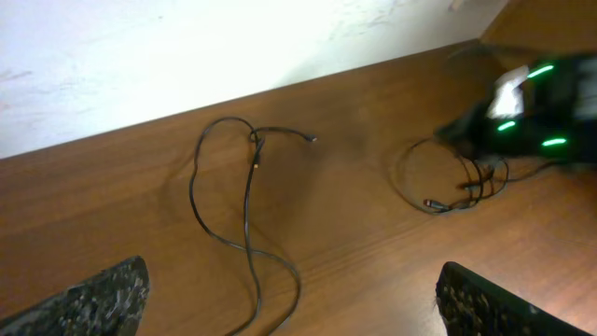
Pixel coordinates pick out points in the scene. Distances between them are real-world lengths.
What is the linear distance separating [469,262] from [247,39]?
23.58 inches

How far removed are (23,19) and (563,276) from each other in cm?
99.3

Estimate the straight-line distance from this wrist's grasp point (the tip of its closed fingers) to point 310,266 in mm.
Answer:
465

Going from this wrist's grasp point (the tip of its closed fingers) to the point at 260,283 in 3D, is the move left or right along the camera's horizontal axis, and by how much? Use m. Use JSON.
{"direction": "left", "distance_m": 0.064}

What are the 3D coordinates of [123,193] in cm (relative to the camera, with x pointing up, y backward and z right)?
(-4.6, -54.4, -31.7)

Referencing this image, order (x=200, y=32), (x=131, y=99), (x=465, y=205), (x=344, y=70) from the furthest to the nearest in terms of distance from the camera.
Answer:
(x=344, y=70)
(x=465, y=205)
(x=131, y=99)
(x=200, y=32)

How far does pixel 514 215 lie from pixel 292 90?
1.862ft

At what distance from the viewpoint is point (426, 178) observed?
661mm

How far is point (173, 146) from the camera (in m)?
0.602

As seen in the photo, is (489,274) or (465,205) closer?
(489,274)

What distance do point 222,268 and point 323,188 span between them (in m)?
0.242

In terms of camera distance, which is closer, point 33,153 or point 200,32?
point 200,32

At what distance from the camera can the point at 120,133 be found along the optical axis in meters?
0.596

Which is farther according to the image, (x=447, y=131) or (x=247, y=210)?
(x=247, y=210)

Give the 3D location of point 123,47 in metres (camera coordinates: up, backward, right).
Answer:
(0.185, -0.457, -0.267)

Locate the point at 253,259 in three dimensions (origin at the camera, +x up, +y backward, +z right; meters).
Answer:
(-0.158, -0.529, -0.080)

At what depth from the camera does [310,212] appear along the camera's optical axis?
1.917 feet

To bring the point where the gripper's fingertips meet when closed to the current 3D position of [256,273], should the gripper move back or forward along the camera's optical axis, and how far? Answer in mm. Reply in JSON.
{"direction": "forward", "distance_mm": 424}

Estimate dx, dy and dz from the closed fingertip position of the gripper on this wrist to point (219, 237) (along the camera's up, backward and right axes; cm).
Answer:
(-8.8, -44.0, -14.0)

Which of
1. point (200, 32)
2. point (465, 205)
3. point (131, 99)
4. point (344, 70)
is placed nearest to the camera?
point (200, 32)

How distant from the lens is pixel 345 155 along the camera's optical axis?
656mm

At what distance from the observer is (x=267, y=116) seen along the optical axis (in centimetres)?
67.0

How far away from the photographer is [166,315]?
1.543ft

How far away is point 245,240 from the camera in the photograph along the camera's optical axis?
54.1 cm

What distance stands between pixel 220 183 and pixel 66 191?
266 millimetres

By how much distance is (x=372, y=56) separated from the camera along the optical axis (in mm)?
766

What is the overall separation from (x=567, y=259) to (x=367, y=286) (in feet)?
1.473
